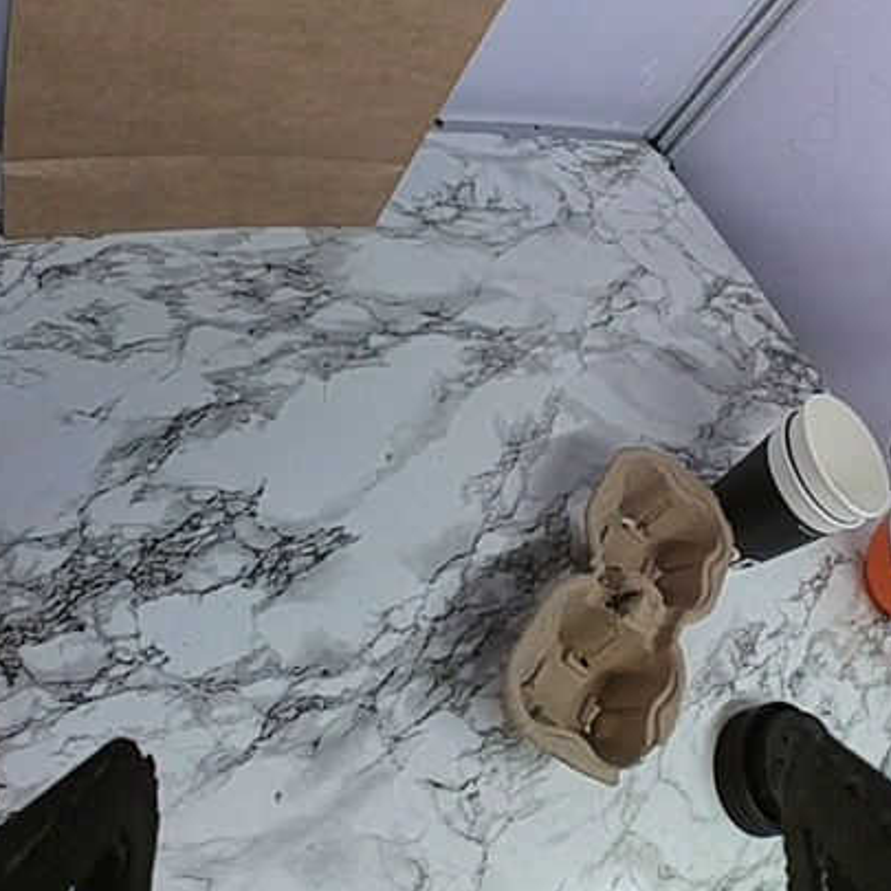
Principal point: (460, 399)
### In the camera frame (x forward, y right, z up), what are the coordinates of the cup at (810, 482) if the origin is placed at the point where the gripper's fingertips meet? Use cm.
(31.5, 20.8, 0.3)

